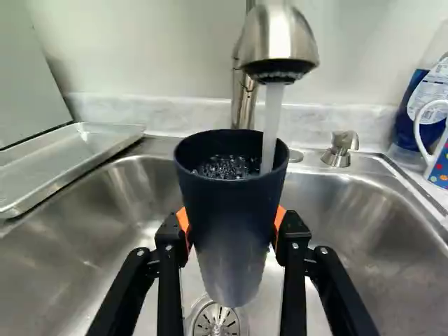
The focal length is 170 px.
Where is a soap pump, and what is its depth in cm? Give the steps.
Pixel: (341, 148)
Opposite edges: (333, 166), (350, 130)
Size in the image = √((350 - 333)² + (166 - 130)²) = 40 px
Real size ≈ 7.3 cm
Depth = focal length · real size / size in the image = 170 · 7.3 / 40 = 31.0 cm
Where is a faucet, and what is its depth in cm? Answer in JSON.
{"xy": [280, 38], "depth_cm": 9.8}
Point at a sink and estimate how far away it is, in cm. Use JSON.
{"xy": [363, 203], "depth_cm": 30.0}
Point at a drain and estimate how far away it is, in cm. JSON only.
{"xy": [217, 319], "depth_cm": 30.3}
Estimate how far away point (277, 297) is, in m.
0.327
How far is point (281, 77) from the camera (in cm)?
10.4
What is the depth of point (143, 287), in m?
0.114
